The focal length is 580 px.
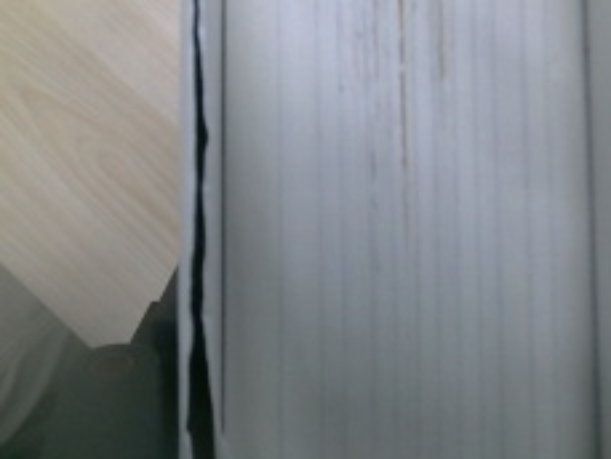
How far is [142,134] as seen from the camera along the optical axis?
0.28 metres

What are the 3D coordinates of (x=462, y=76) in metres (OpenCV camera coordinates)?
(0.017, -0.017, 0.064)

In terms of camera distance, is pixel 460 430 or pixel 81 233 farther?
pixel 81 233

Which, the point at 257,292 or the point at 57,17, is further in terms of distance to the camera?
the point at 57,17

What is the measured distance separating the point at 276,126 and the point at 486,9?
0.03 meters

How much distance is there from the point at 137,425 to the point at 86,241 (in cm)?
23.6

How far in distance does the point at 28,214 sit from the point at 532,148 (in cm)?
27.3

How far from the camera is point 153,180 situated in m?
0.28

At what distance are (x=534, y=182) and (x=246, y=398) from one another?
0.131ft

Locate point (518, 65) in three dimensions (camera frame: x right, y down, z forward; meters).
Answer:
(0.024, -0.018, 0.064)

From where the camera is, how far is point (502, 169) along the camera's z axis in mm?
64

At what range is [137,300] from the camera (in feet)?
0.92

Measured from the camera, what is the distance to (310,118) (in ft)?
0.21

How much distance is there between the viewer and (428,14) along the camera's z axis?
64 millimetres

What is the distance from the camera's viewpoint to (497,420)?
6.3 centimetres

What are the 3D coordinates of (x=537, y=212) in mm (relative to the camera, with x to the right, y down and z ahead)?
(26, -2, 64)

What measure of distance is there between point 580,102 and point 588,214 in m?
0.01

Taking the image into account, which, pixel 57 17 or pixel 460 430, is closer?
pixel 460 430

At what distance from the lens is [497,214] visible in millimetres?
64

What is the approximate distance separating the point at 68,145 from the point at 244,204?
0.25 meters

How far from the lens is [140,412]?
6.6cm
